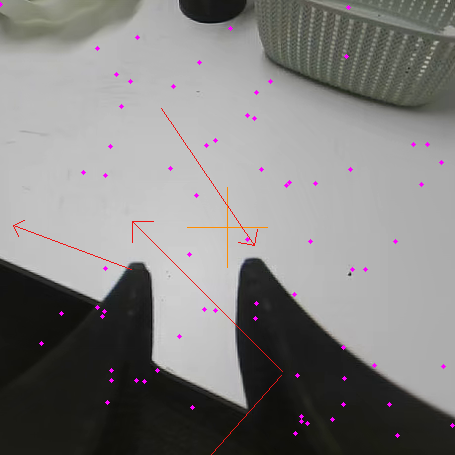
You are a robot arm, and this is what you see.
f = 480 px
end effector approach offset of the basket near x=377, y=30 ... 30 centimetres
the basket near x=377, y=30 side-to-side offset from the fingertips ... 15 centimetres right
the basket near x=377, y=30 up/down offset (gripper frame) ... 4 centimetres up
